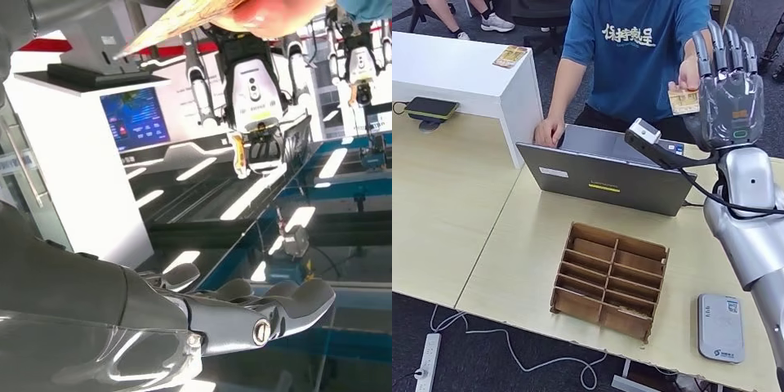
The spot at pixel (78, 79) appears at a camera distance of 1.24 m.
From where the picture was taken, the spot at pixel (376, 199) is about 3.74 m away.
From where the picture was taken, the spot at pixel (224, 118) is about 2.09 m away.
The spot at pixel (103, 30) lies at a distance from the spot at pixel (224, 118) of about 0.95 m.
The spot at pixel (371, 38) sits 3.58 m from the camera.
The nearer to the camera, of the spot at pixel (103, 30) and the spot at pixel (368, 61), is the spot at pixel (103, 30).
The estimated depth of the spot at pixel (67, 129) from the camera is 3.39 m.
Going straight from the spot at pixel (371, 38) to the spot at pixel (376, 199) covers 1.74 m.
